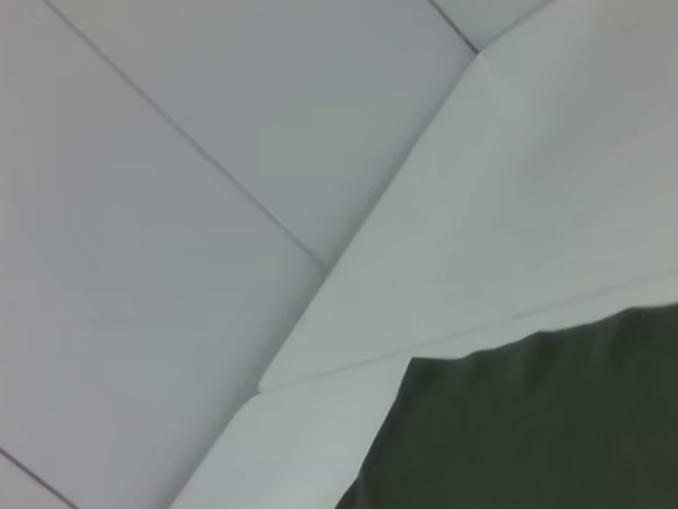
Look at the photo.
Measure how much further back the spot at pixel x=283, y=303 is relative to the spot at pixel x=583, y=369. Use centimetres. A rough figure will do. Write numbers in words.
fifty-five centimetres
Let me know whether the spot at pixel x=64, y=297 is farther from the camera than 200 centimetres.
no
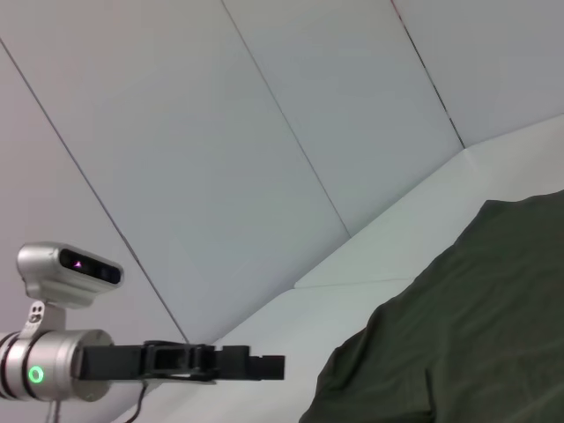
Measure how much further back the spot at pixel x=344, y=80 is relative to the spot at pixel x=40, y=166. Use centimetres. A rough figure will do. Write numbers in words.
twenty-nine centimetres
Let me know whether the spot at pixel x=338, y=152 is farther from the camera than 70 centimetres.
yes
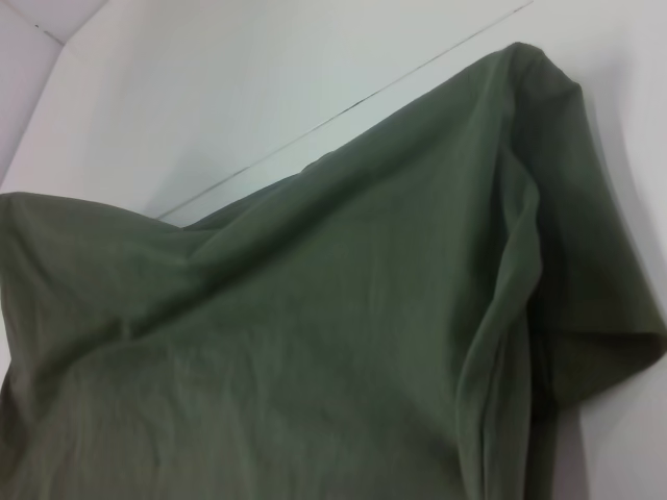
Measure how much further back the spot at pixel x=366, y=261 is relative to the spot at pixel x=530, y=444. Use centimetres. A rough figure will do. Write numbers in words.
nine centimetres
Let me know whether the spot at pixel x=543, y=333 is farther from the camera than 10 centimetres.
yes
